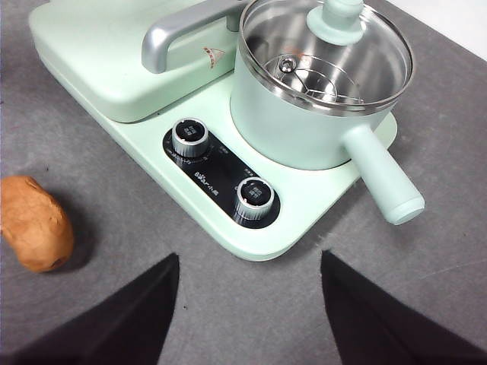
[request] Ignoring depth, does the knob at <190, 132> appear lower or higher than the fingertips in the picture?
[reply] Higher.
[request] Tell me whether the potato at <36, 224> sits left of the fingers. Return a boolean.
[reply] True
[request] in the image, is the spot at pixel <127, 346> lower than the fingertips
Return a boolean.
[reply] True.
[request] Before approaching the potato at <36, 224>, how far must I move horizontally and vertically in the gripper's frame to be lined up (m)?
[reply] Left 0.17 meters / down 0.06 meters.
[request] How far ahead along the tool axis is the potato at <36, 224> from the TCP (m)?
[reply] Roughly 0.14 meters.
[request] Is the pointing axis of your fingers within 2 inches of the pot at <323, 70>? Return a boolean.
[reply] False
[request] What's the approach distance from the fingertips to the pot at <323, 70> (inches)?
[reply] Roughly 11 inches.
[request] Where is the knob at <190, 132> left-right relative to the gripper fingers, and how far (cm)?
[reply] Left 5 centimeters.
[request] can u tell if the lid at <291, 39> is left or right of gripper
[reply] Right.
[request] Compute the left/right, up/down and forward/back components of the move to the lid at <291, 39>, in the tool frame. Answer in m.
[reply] Right 0.04 meters / up 0.08 meters / forward 0.29 meters.
